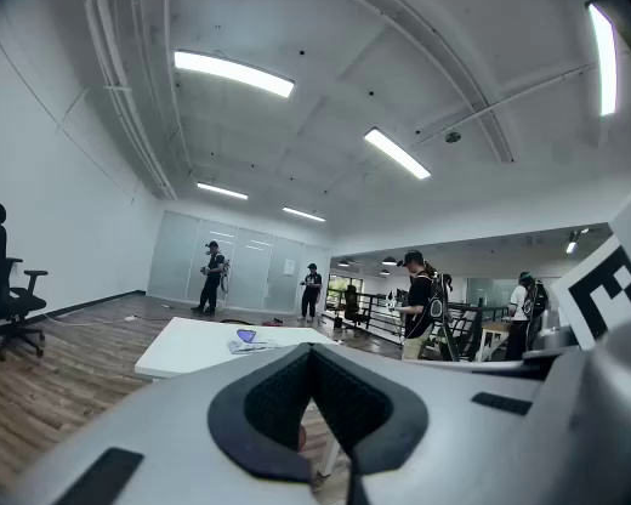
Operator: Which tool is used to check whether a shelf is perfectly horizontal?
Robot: A spirit level
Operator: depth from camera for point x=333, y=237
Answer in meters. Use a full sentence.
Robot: The depth of point x=333, y=237 is 6.38m.
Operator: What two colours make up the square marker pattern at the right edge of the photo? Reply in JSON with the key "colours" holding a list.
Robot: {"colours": ["black", "white"]}
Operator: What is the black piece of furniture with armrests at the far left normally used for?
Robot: Sitting on
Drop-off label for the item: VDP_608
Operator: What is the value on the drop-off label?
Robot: VDP_608
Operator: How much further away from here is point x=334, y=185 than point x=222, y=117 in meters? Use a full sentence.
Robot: Compared with point x=222, y=117, point x=334, y=185 is farther from the lens by 1.97m.
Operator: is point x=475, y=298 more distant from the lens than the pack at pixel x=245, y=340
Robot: yes
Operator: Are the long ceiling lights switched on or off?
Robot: The long ceiling lights are switched on.
